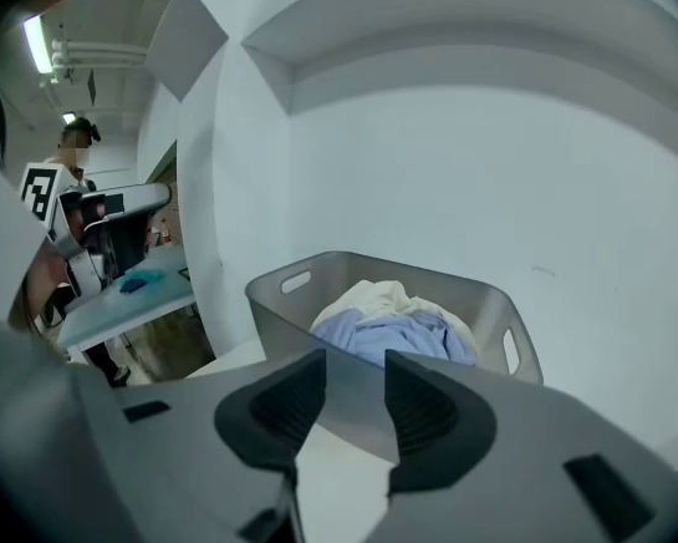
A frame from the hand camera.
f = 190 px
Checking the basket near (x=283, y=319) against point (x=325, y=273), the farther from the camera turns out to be point (x=325, y=273).
